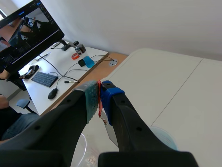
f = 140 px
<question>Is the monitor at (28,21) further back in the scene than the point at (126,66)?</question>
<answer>Yes.</answer>
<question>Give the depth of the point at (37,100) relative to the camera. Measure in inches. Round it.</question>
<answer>42 inches or so.</answer>
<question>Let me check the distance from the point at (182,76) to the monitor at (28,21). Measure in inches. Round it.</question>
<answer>Estimated: 50 inches.</answer>
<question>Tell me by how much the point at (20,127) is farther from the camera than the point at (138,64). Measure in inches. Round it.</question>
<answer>Looks like 24 inches.</answer>
